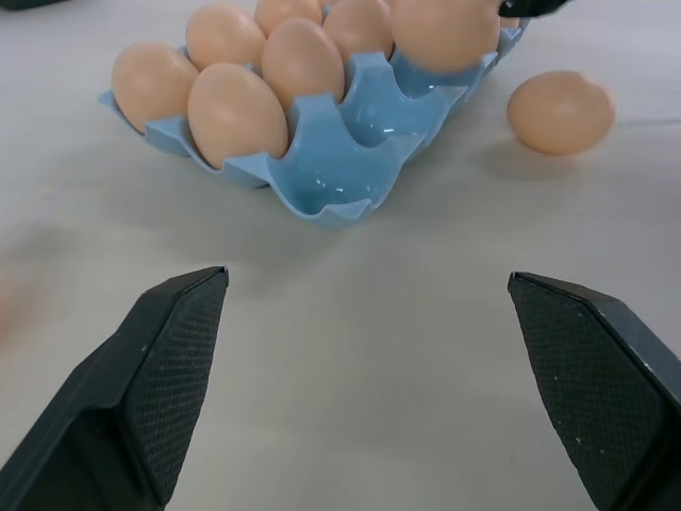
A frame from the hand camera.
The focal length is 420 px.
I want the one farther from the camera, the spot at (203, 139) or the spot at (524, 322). the spot at (203, 139)
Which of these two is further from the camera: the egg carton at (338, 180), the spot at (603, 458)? the egg carton at (338, 180)
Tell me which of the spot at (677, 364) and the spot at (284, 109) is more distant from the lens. the spot at (284, 109)
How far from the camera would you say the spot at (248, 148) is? roughly 6.8 inches
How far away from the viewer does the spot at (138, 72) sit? roughly 7.0 inches
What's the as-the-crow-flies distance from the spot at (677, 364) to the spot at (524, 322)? roughly 1.4 inches
